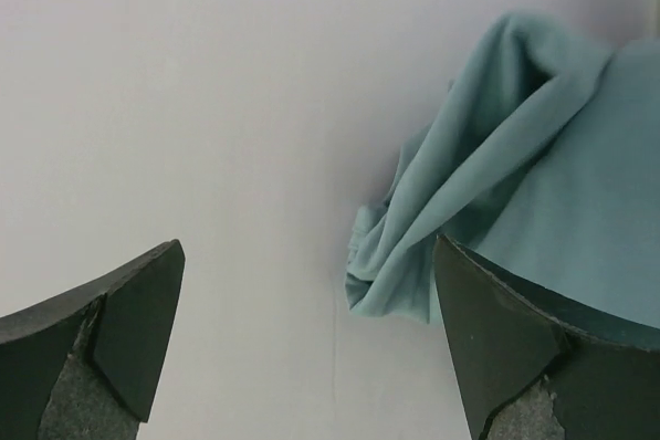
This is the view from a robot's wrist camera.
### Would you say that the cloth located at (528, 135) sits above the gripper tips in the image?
yes

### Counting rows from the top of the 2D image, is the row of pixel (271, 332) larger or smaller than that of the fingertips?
larger

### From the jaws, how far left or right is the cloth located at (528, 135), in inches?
4.2 to the right

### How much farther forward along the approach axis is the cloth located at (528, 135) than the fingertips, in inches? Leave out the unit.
2.9

